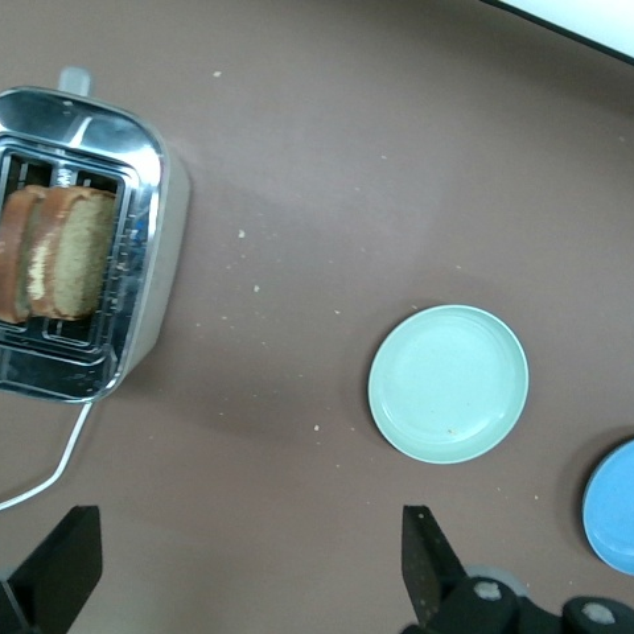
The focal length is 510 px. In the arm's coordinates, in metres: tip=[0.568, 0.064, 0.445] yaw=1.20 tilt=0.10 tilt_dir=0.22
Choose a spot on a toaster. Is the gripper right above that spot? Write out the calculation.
Toaster: at (45, 138)
Where the gripper would land: (255, 309)
Offset right in the image ≈ -0.155 m
Offset up in the image ≈ 0.165 m
Image right, in the arm's axes = (cos(yaw), sin(yaw)) = (cos(1.20), sin(1.20)) = (0.362, 0.932)
Image up, in the arm's axes = (-sin(yaw), cos(yaw)) = (-0.932, 0.362)
Move = offset right · image right + offset up · image up = -0.155 · (0.362, 0.932) + 0.165 · (-0.932, 0.362) = (-0.210, -0.085) m
New position = tip + move = (0.568, 0.064) + (-0.210, -0.085) = (0.358, -0.021) m
Length of the move = √((-0.210)² + (-0.085)²) = 0.227 m
Lined up (within 0.02 m)? 0.227 ≥ 0.02, so no
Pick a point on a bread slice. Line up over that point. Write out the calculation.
Bread slice: at (71, 245)
Where the gripper would land: (255, 309)
Offset right in the image ≈ -0.136 m
Offset up in the image ≈ 0.083 m
Image right, in the arm's axes = (cos(yaw), sin(yaw)) = (cos(1.20), sin(1.20)) = (0.362, 0.932)
Image up, in the arm's axes = (-sin(yaw), cos(yaw)) = (-0.932, 0.362)
Move = offset right · image right + offset up · image up = -0.136 · (0.362, 0.932) + 0.083 · (-0.932, 0.362) = (-0.127, -0.097) m
New position = tip + move = (0.568, 0.064) + (-0.127, -0.097) = (0.441, -0.033) m
Length of the move = √((-0.127)² + (-0.097)²) = 0.160 m
Lined up already (within 0.02 m)? 0.160 ≥ 0.02, so no
